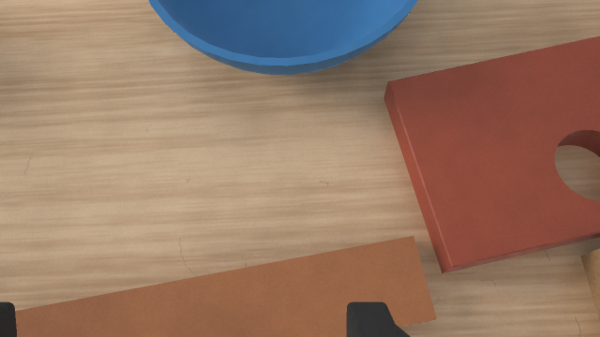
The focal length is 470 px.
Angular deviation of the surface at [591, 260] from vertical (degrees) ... 0
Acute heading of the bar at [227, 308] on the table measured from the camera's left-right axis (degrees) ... 10
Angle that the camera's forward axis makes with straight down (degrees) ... 22
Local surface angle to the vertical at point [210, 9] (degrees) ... 58
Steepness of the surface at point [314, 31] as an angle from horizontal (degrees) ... 0
